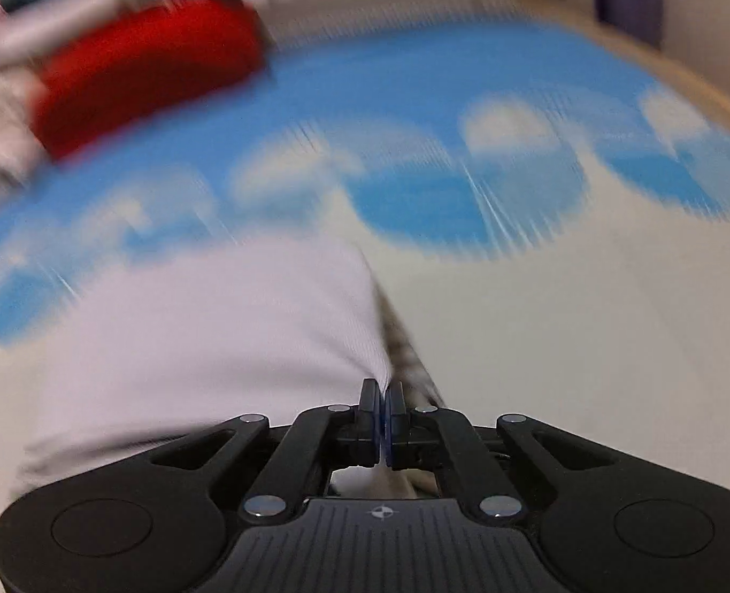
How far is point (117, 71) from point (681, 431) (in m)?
0.988

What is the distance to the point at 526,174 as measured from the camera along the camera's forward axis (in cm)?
38.4

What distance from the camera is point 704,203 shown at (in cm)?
30.9

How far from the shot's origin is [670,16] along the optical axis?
69.8 cm

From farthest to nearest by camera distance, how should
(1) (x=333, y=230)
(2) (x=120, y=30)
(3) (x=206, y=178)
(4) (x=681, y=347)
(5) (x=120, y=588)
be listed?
(2) (x=120, y=30) > (3) (x=206, y=178) > (1) (x=333, y=230) > (4) (x=681, y=347) > (5) (x=120, y=588)

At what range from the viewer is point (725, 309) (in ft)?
0.750

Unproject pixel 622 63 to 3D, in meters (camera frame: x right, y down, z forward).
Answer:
(0.506, -0.467, 0.582)

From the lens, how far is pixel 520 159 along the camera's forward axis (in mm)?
405

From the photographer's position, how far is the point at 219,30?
0.650m

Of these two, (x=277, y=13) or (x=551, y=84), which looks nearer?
(x=551, y=84)

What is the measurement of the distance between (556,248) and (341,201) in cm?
21.6

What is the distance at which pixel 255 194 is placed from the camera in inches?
17.89

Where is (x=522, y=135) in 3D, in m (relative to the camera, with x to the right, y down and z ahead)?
(0.191, -0.198, 0.439)

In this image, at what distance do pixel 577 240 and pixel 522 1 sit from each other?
118.0 cm

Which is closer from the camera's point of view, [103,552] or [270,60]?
[103,552]

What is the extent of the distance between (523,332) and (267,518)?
0.244m

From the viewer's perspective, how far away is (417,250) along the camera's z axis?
0.337 m

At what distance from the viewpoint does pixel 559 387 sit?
229 mm

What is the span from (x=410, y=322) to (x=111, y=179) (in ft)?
2.121

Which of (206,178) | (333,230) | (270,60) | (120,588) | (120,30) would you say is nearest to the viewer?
(120,588)

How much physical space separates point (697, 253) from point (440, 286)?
246 mm

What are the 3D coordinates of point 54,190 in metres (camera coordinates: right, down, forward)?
(-0.708, -0.236, 0.688)

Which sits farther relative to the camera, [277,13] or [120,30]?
[277,13]
